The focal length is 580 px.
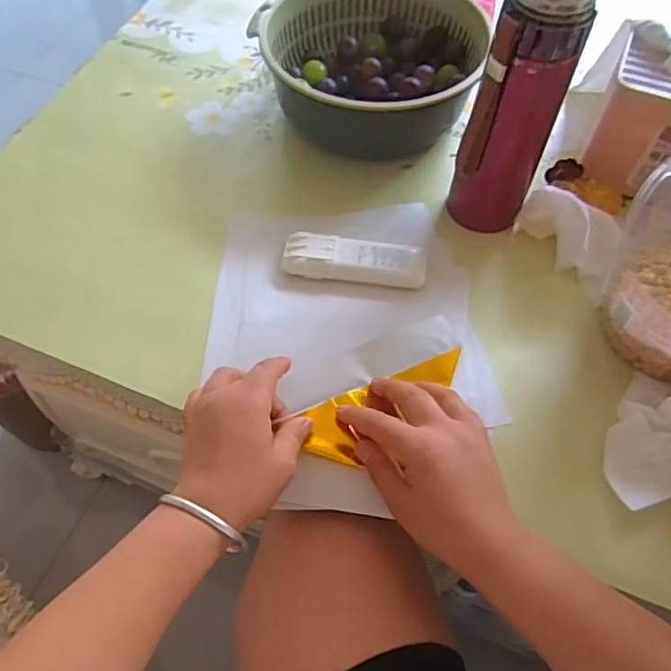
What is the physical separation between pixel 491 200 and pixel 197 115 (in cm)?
33.0

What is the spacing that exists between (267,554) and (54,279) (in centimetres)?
31.8

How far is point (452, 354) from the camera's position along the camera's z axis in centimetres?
48.6

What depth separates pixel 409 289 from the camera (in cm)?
52.6

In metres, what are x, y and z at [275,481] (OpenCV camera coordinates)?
(-0.041, 0.098, 0.377)

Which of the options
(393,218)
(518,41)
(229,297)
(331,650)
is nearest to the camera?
(331,650)

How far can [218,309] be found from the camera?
50.8 cm

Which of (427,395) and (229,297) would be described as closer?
(427,395)

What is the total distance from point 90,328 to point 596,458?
431 millimetres

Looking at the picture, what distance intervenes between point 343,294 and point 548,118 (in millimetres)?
212

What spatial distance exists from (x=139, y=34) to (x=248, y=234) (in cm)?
35.5

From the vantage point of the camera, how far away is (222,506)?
0.353 m

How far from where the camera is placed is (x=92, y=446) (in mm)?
779

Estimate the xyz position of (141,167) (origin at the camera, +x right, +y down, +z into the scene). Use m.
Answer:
(-0.201, -0.170, 0.615)

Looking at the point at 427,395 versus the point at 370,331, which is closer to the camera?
the point at 427,395

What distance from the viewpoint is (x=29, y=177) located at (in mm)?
599

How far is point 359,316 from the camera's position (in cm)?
50.7

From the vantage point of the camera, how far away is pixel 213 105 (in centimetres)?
67.0

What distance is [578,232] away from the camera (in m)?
0.517

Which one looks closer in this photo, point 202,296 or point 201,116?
point 202,296

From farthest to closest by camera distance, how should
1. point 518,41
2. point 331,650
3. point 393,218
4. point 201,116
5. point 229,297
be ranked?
point 201,116
point 393,218
point 229,297
point 518,41
point 331,650

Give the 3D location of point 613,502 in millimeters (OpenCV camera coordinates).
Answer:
(198, 121, 416)

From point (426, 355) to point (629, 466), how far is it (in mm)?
171
